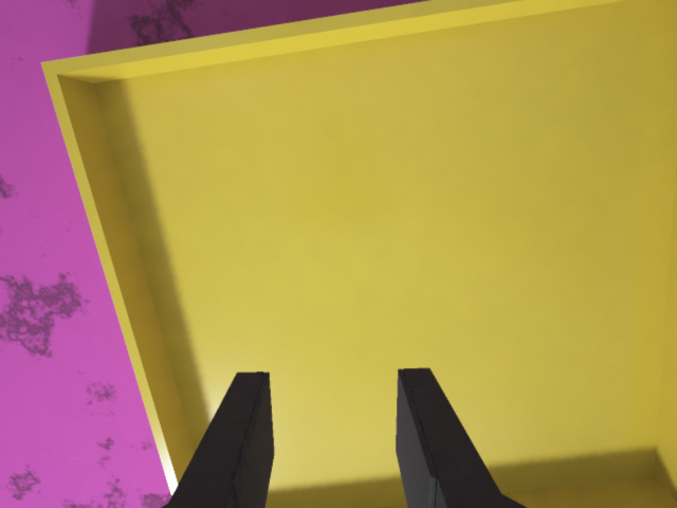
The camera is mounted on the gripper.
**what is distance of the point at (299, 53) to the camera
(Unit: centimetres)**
18.6 cm

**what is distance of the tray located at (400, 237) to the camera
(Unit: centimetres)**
20.8 cm

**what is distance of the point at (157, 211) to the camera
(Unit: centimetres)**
20.5 cm

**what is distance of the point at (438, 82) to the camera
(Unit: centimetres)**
18.9 cm

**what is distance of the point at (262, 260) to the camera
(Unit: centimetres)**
21.1 cm

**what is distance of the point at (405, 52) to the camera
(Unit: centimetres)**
18.6 cm

